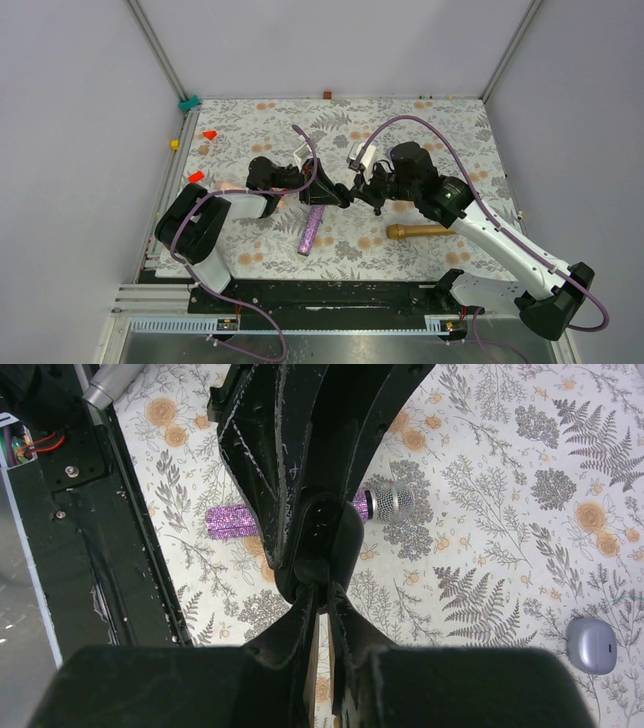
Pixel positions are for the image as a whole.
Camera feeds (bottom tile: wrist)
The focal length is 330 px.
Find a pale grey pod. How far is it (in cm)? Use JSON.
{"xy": [593, 645], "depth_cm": 36.9}
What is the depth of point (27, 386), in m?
0.333
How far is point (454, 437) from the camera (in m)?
0.436
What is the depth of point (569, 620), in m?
0.399
